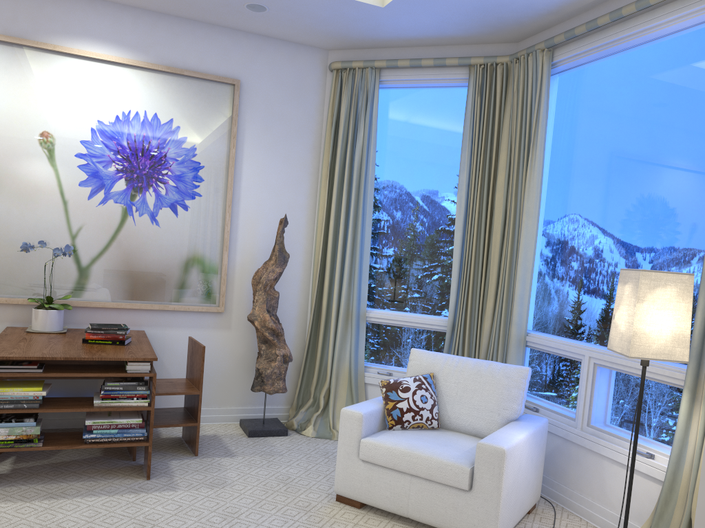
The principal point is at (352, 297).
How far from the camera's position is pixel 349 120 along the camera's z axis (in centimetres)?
395

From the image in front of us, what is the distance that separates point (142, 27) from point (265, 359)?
6.91 feet

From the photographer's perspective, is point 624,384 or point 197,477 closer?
point 624,384

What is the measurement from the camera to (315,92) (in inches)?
158

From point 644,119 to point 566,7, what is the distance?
28.9 inches

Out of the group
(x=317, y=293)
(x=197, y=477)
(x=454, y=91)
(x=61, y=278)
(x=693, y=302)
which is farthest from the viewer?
(x=317, y=293)

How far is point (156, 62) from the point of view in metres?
3.63

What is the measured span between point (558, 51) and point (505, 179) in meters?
0.72

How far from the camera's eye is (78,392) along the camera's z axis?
3.64m

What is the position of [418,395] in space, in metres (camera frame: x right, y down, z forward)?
(0.32, 0.48, 2.96)

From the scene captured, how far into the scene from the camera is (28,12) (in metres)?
3.36

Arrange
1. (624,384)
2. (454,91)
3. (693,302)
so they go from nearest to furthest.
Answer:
(693,302) < (624,384) < (454,91)

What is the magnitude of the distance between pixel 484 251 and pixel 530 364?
734 millimetres

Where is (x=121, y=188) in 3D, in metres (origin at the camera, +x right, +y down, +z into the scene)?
(-1.37, -0.65, 3.61)

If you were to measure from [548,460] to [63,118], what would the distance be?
3.27 meters

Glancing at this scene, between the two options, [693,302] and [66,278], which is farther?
[66,278]

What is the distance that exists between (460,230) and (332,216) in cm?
84

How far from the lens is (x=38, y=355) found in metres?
2.75

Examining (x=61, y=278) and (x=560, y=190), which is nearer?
(x=560, y=190)

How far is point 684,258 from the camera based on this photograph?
8.52 feet

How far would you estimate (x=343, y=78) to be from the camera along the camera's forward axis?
3.93 m

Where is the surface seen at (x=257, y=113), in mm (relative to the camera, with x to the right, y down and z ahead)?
(-608, -1168, 3888)

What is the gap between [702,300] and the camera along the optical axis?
234cm
